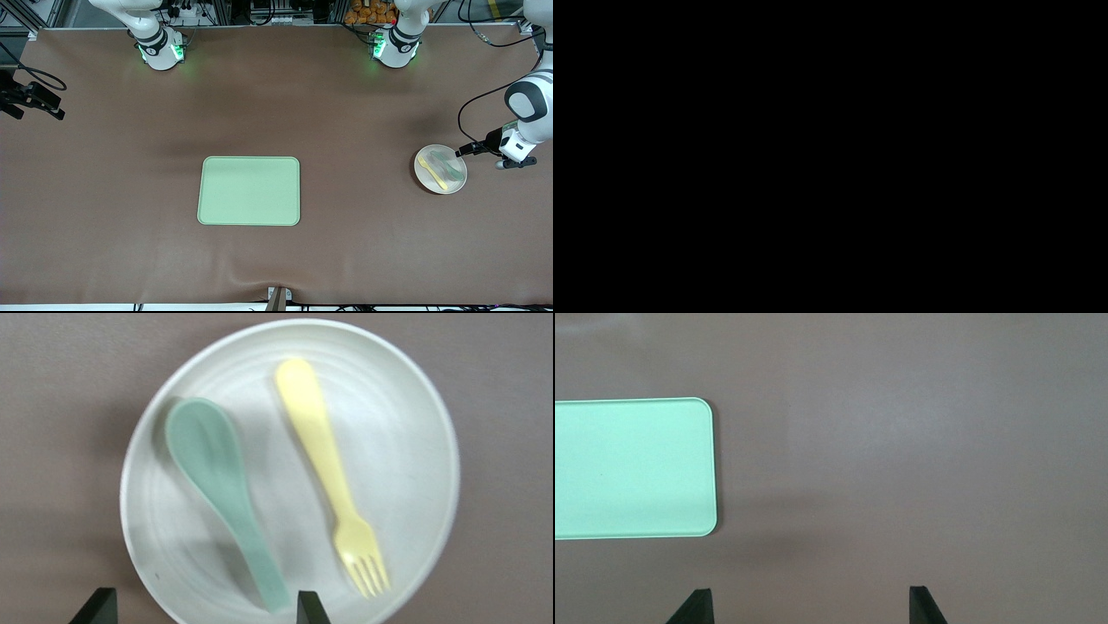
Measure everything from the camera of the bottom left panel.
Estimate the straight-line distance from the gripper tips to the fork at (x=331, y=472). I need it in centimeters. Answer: Roughly 12.4 centimeters.
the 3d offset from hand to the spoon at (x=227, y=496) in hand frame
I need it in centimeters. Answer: I'd say 0.8 centimeters to the right, 4.1 centimeters up and 7.5 centimeters forward.
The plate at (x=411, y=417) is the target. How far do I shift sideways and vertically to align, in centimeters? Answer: The move is 12.4 centimeters to the right and 8.8 centimeters up.
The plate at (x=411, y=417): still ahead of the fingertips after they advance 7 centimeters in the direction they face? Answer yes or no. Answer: yes
